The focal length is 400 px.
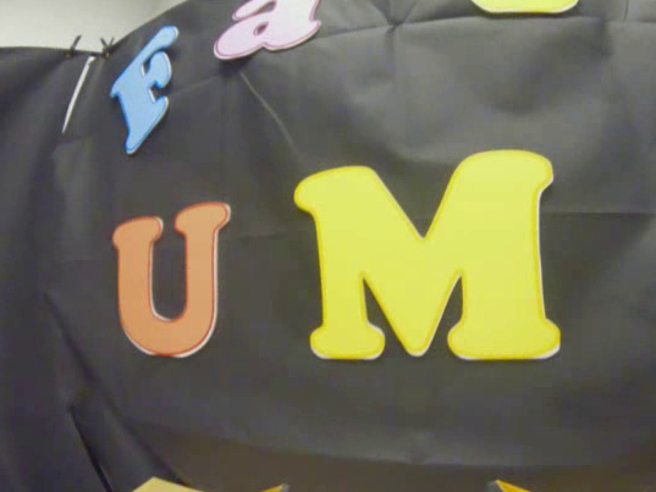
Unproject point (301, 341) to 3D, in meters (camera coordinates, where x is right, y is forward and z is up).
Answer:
(-0.042, 0.568, -0.160)

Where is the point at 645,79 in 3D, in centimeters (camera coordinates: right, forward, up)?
(41.7, 36.7, 30.9)

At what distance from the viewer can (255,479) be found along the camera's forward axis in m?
0.59

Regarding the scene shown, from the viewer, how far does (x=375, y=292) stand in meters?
0.52

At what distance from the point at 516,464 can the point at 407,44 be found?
29.00 inches

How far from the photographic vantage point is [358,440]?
51.5 centimetres

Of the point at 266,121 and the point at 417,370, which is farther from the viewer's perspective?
the point at 266,121

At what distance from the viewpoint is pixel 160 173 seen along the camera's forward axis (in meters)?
0.72

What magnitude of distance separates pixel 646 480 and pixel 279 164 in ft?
2.63

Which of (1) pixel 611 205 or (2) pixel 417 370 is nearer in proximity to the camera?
(1) pixel 611 205

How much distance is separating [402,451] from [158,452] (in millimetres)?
571

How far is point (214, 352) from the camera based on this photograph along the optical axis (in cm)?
63.0

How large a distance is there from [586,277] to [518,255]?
94 mm

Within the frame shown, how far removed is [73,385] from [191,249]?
1.890 ft

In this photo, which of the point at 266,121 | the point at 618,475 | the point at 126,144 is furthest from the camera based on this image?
the point at 126,144

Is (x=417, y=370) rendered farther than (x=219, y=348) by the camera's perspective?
No

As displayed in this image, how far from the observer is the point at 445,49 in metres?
0.51

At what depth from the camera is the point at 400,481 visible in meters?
0.49

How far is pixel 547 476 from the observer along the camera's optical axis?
0.39m

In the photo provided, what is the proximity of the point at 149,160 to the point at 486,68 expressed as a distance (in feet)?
2.12

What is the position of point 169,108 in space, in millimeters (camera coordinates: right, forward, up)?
(-345, 739, 348)

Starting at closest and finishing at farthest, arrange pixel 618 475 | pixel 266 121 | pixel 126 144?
pixel 618 475, pixel 266 121, pixel 126 144

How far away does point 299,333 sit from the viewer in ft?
1.87
